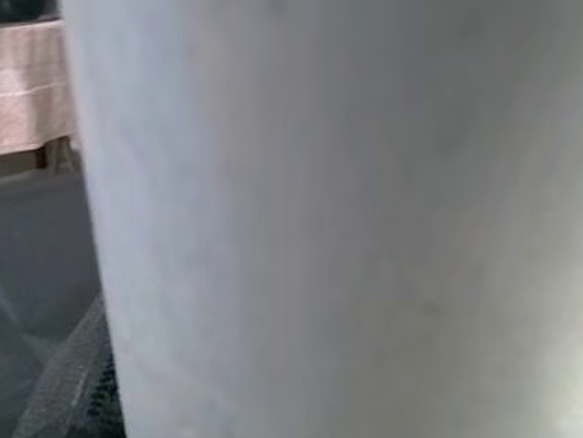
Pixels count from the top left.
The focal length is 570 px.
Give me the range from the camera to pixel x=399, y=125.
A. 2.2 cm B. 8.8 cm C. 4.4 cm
C.

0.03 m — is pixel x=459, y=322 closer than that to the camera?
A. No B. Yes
A.

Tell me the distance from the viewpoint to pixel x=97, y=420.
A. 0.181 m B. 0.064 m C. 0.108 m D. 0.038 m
B.

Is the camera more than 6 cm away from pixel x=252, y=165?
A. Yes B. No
B.

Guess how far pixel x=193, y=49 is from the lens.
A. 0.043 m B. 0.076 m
A.

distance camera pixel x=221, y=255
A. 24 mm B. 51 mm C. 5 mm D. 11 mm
B.

